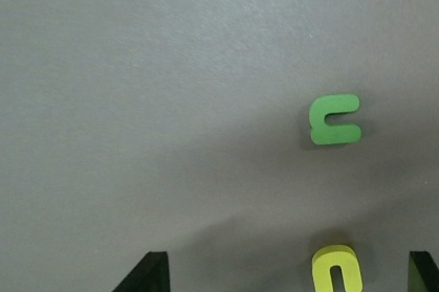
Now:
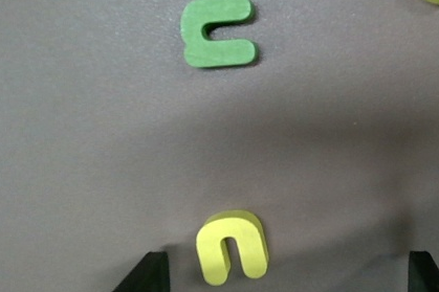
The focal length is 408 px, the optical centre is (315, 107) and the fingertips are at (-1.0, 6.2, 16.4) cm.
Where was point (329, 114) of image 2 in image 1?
[406, 177]
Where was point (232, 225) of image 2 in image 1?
[338, 257]
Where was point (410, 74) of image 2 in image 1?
out of view
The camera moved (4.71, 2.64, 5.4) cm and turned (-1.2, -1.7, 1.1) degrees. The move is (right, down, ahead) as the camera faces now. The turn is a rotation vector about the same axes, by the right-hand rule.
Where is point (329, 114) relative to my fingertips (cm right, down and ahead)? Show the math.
Match in image 1: (406, 177)
Lens distortion: small
With the camera's turn undone = (406, 177) rotated by (1.2, 1.7, -1.1) degrees = (420, 167)
Shift in x = 420 - 329 = 91 px
Pixels from centre = 420 - 315 = 105 px
Depth = (focal length × move right - pixels from centre × move ahead) / shift = (408 × 4.71 - 105 × 5.4) / 91 = (1921.68 - 567) / 91 = 1354.68 / 91 = 14.9 cm
Right of the camera = (x - centre x) × depth / focal length = (329 - 315) × 14.9 / 408 = 0.5 cm
Down from the camera = (y - centre y) × depth / focal length = (114 - 107) × 14.9 / 408 = 0.3 cm
From the fingertips = (right, down, depth) - fingertips = (0.5, 0.3, 14.9) - (-1.0, 6.2, 16.4) = (1.5, -5.9, -1.5) cm
Between the fingers? no
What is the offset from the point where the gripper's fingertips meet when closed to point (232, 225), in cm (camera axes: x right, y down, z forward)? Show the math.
Match in image 1: (338, 257)
Lens distortion: small
With the camera's turn undone = (338, 257) rotated by (1.2, 1.7, -1.1) degrees = (353, 247)
Shift in x = 353 - 232 = 121 px
Pixels from centre = 353 - 315 = 38 px
Depth = (focal length × move right - pixels from centre × move ahead) / shift = (408 × 4.71 - 38 × 5.4) / 121 = (1921.68 - 205.2) / 121 = 1716.48 / 121 = 14.2 cm
Right of the camera = (x - centre x) × depth / focal length = (232 - 315) × 14.2 / 408 = -2.9 cm
Down from the camera = (y - centre y) × depth / focal length = (225 - 107) × 14.2 / 408 = 4.1 cm
From the fingertips = (right, down, depth) - fingertips = (-2.9, 4.1, 14.2) - (-1.0, 6.2, 16.4) = (-1.9, -2.1, -2.2) cm
Between the fingers? no
